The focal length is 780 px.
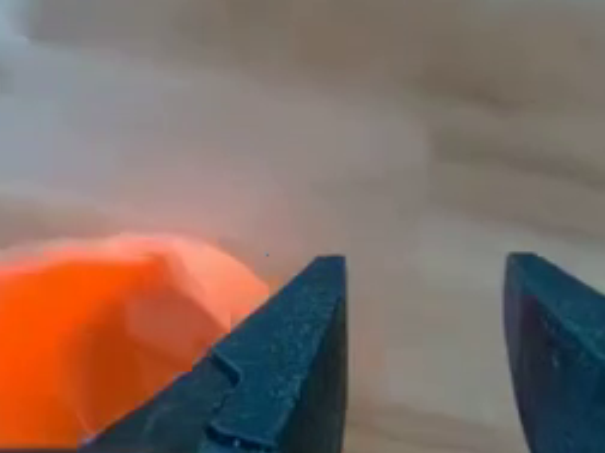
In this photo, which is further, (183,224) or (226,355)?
(183,224)

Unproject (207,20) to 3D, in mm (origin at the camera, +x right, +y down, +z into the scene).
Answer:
(-25, -56, 210)

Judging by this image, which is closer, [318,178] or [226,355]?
[226,355]

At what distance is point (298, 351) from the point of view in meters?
0.08

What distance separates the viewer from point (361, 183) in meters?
0.21

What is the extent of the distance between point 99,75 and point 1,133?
3.4cm

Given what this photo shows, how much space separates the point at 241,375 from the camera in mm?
71

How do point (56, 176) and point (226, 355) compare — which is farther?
point (56, 176)

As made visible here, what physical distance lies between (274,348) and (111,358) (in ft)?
0.48

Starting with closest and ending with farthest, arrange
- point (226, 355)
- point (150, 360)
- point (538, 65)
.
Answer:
point (226, 355), point (538, 65), point (150, 360)

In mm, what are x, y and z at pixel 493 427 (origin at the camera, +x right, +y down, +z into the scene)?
(50, 52, 206)

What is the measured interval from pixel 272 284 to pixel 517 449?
7.7 cm

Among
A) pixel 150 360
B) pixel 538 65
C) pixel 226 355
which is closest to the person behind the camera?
pixel 226 355

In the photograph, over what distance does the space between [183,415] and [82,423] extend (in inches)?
6.45

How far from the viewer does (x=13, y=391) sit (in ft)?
0.71

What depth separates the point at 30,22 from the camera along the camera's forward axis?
0.22 meters

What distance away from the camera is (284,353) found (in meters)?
0.08

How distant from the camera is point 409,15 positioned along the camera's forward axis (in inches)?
7.79

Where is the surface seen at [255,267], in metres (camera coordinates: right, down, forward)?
(-0.012, 0.011, 0.215)

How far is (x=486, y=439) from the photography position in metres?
0.21

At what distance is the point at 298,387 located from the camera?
2.71 inches

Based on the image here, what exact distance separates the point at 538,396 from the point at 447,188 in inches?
4.50

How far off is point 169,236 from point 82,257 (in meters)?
0.02
